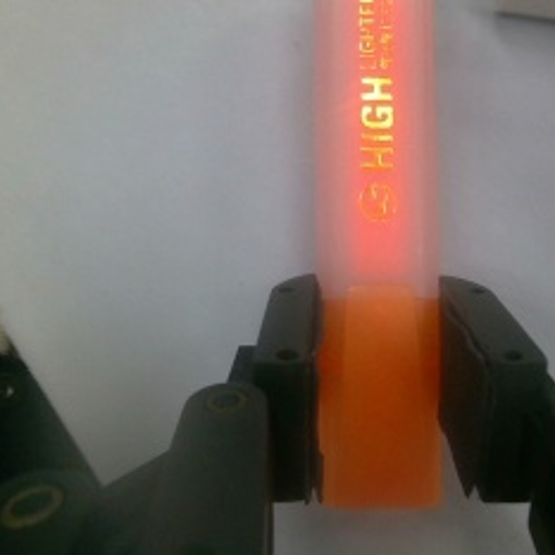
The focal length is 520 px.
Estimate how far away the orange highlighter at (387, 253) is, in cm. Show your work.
Physical size ~ 1.9 cm
Endpoints: (318, 254), (437, 253)
Size in the image = sqrt((437 - 318)**2 + (254 - 253)**2) = 119 px
Distance from the camera = focal length * physical size / size in the image = 520 * 1.9 / 119 = 8.3 cm
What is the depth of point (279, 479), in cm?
7.3
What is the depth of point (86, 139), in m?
0.124
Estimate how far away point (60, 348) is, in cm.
11.8
